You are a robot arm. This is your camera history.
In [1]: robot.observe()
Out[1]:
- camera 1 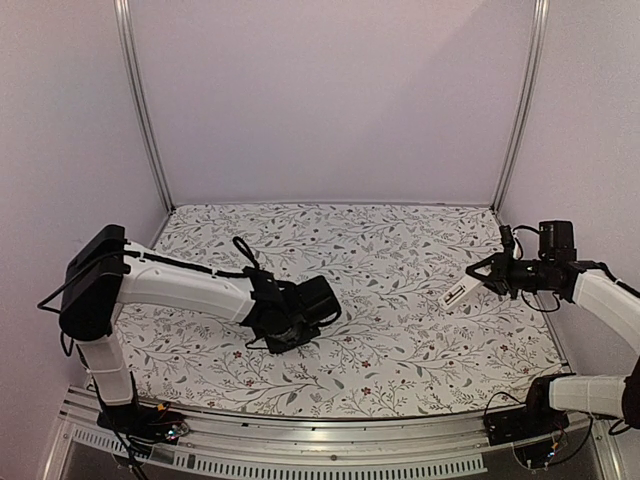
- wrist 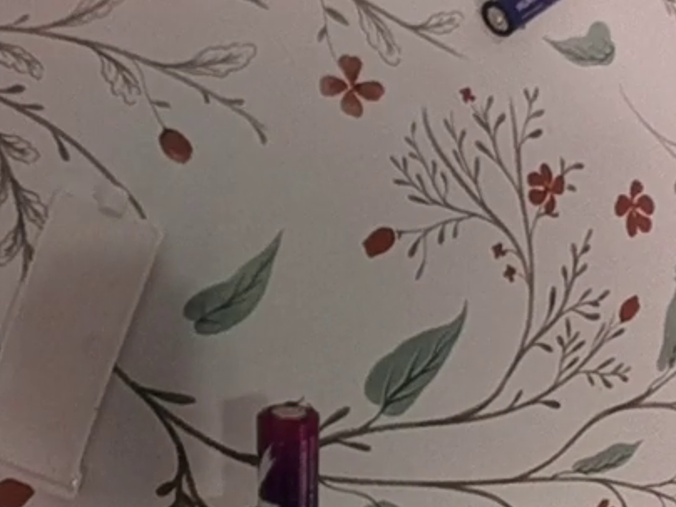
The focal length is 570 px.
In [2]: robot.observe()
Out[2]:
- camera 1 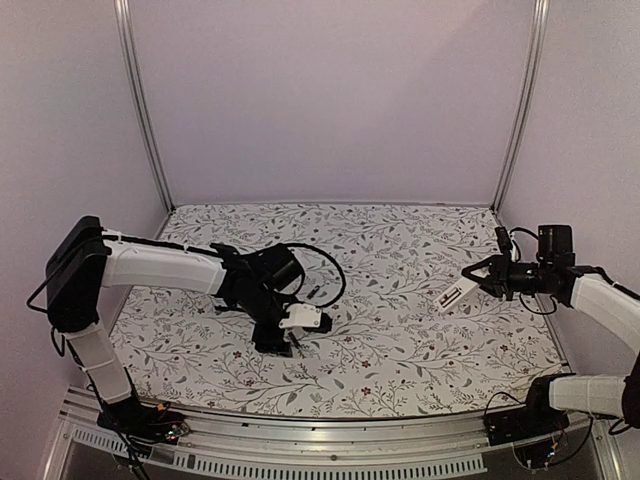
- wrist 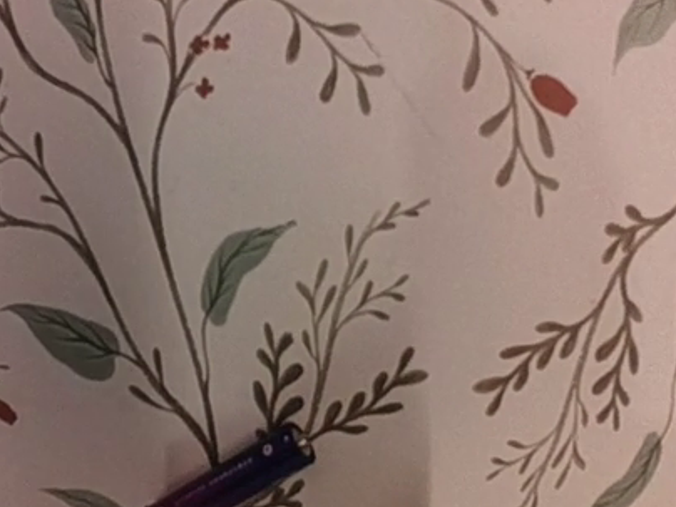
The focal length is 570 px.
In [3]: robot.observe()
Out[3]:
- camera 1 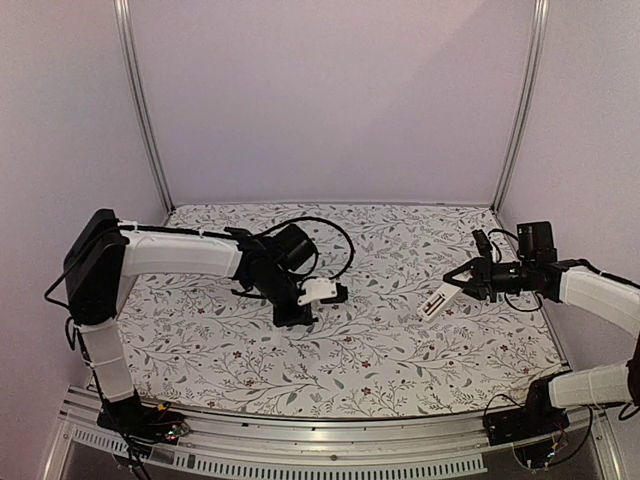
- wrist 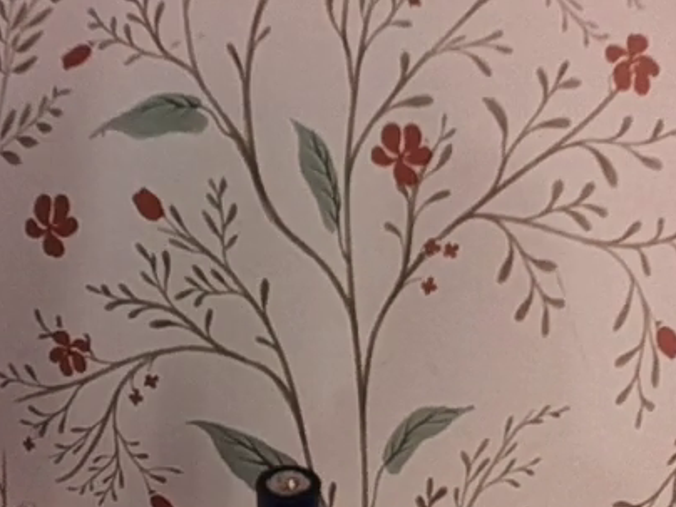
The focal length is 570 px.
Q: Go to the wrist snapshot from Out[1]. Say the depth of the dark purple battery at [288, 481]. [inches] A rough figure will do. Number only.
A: 3
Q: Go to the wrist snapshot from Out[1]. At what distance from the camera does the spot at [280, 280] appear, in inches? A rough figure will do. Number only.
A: 5
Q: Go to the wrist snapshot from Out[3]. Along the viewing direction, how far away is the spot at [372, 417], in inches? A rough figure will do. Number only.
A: 6
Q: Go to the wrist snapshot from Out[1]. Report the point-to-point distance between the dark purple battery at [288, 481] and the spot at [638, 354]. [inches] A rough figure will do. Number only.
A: 5
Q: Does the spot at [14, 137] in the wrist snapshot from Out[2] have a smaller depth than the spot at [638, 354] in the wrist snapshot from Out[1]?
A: Yes
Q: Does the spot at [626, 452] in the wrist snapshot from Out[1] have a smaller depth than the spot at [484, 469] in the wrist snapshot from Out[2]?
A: No
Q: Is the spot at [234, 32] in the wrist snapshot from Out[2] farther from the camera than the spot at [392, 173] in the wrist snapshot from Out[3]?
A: No
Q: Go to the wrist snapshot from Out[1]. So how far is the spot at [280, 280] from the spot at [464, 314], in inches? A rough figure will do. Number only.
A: 2
